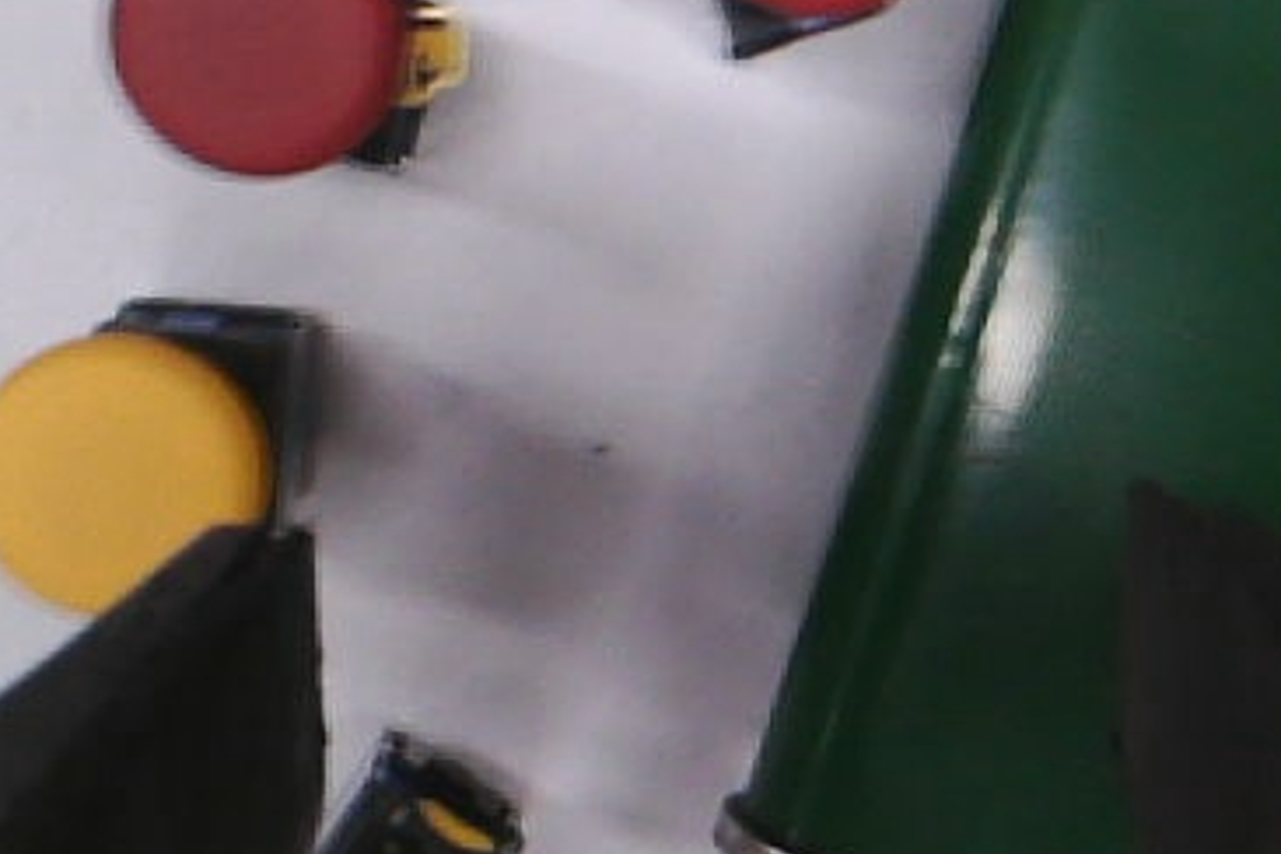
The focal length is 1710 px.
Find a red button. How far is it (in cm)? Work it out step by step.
Location: (260, 29)
Edge pixels: (113, 35), (404, 35)
Apparent span = 404 - 113 = 291 px
Actual span ≈ 3.7 cm
Depth = focal length × actual span / apparent span = 1710 × 3.7 / 291 = 21.7 cm
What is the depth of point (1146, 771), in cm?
11.8
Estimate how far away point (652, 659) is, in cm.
30.5
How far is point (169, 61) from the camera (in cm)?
22.5
